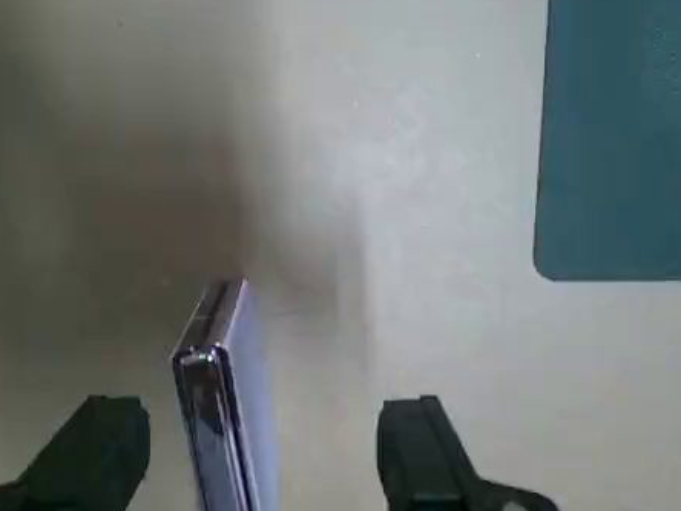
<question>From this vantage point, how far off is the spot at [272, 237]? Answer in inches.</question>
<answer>around 9.2 in</answer>
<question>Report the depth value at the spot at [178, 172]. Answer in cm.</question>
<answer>around 22.4 cm</answer>
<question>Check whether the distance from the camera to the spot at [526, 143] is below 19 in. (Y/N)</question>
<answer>Y</answer>
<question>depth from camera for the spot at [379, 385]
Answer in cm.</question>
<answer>around 25.0 cm</answer>
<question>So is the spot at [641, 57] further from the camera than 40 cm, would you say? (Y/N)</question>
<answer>N</answer>
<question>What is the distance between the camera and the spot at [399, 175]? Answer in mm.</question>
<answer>around 234 mm</answer>
